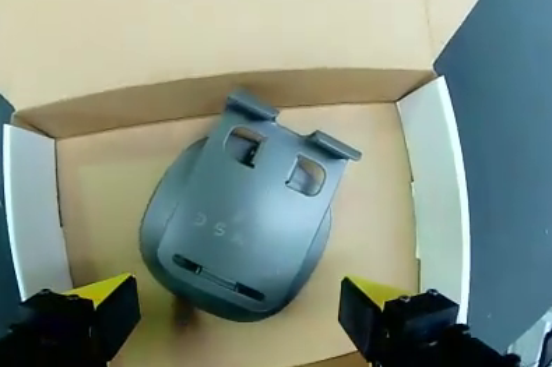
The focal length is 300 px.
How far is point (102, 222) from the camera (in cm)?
12.9
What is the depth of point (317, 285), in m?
0.132
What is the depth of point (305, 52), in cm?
9.8
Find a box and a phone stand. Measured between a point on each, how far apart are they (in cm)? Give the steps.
Box: at (197, 0), depth: about 8.8 cm
Phone stand: at (235, 221), depth: about 11.5 cm
Offset across the image: about 7.9 cm
Depth offset = 11.5 - 8.8 = 2.7 cm
Distance = sqrt(offset across the image^2 + depth offset^2) = sqrt(7.9^2 + 2.7^2) = 8.3 cm
